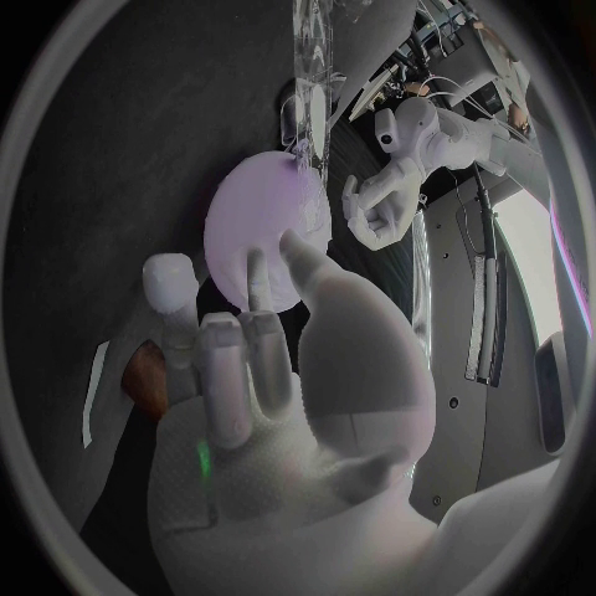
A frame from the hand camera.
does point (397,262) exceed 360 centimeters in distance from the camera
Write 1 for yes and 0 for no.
0

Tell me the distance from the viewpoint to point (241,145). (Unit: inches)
Approximately 6.0 inches

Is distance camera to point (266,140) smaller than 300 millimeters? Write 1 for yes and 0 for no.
1

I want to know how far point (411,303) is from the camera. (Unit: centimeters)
Approximately 160.6 centimeters

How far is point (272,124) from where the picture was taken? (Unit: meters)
Approximately 0.170 meters

